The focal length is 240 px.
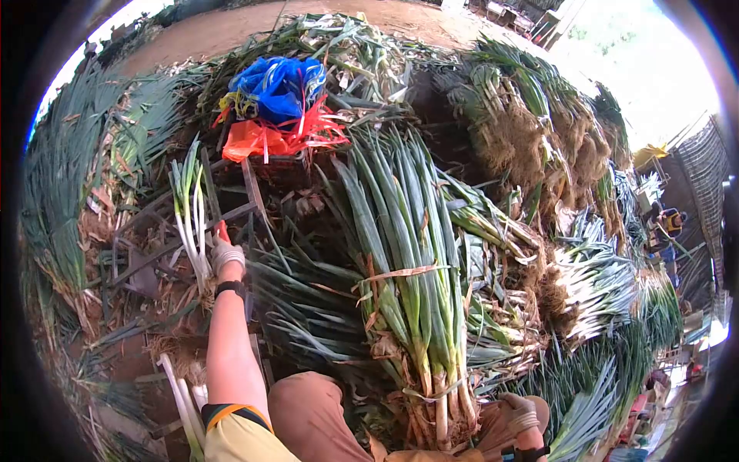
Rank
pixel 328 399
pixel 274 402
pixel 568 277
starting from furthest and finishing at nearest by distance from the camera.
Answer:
pixel 568 277
pixel 328 399
pixel 274 402

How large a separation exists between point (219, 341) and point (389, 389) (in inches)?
19.64

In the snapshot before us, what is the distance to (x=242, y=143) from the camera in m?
0.655

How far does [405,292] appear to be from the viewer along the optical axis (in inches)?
21.78

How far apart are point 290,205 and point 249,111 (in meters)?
0.419

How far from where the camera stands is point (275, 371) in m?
0.683

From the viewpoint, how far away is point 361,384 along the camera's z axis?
577mm

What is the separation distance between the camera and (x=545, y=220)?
111.9cm

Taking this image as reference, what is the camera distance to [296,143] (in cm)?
69.9

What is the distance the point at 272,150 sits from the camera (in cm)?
70.6

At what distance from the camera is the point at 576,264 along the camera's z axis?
0.978 meters

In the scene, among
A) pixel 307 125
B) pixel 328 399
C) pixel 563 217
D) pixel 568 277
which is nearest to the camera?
pixel 328 399

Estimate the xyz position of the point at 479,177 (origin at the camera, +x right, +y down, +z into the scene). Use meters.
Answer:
(0.513, -0.308, 1.103)

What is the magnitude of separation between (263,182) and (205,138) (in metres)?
0.625

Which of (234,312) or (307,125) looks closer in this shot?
(234,312)

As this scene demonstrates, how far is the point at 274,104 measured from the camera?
659mm

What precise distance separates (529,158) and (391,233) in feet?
2.897

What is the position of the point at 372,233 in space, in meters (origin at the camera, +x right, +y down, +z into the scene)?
(-0.014, -0.012, 0.600)

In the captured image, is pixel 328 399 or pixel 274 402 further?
pixel 328 399

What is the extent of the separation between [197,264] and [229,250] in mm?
135

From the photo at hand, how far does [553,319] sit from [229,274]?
52.28 inches

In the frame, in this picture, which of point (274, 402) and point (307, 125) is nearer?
point (274, 402)

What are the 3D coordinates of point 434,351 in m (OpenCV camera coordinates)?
(0.134, 0.268, 0.504)
